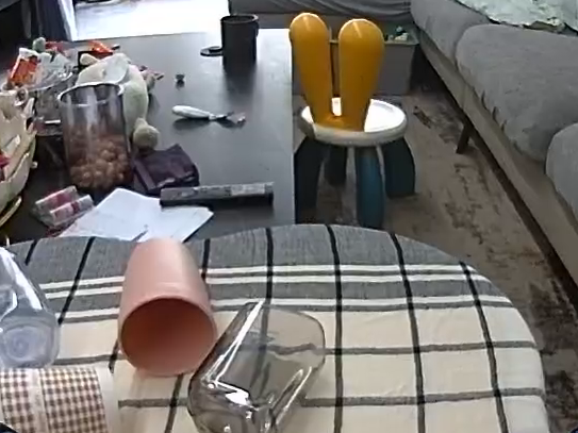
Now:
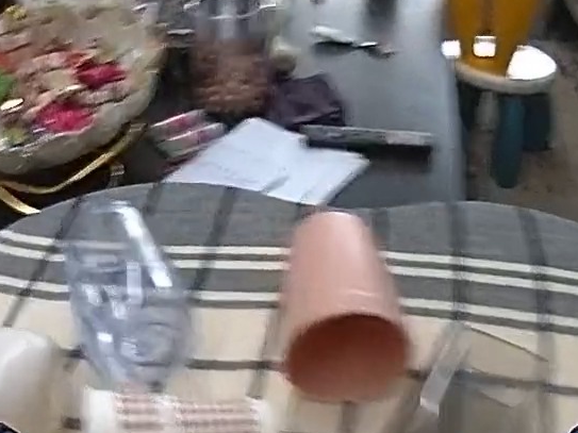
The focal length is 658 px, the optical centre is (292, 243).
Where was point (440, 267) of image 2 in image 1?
[256, 275]
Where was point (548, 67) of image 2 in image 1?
[398, 117]
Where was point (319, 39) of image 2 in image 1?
[179, 117]
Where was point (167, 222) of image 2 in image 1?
[43, 267]
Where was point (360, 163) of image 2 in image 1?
[210, 214]
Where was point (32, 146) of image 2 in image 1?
out of view
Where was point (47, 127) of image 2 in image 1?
out of view
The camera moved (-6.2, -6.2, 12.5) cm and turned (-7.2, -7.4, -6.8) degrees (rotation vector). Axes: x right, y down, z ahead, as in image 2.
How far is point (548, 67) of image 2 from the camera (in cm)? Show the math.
Same point in image 1: (398, 117)
Lens distortion: too large to triangulate
Depth ≈ 134.6 cm
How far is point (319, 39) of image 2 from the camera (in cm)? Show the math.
Same point in image 1: (179, 117)
Lens distortion: too large to triangulate
Depth ≈ 102.1 cm
